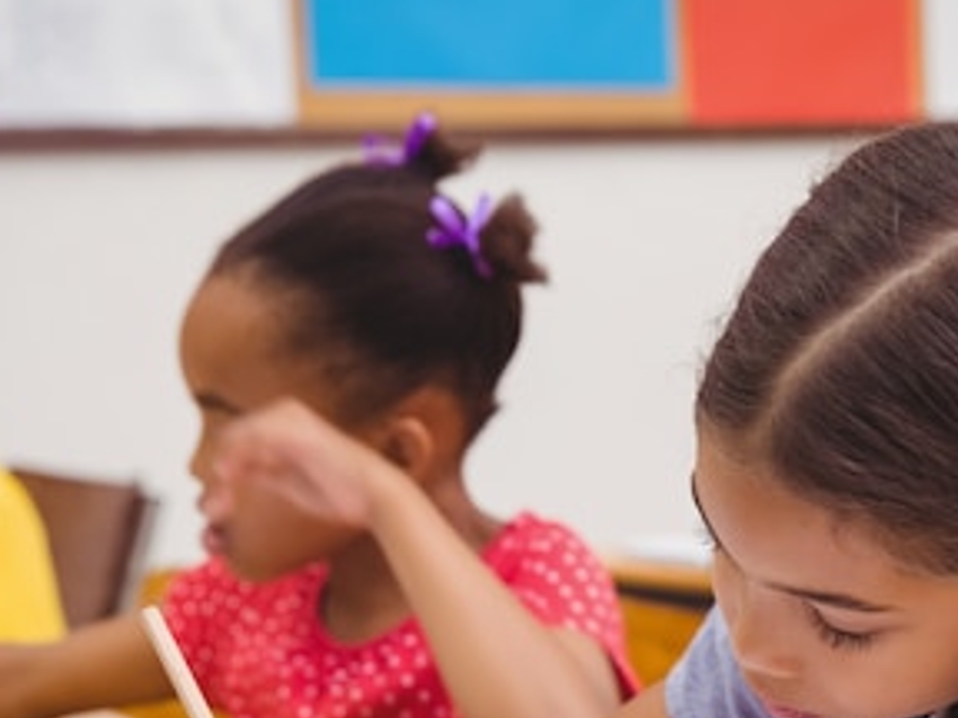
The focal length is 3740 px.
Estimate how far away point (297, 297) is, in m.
1.98
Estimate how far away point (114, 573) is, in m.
2.67
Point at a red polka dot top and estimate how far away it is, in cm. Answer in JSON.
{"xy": [374, 679], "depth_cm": 201.9}
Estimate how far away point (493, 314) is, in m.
2.03
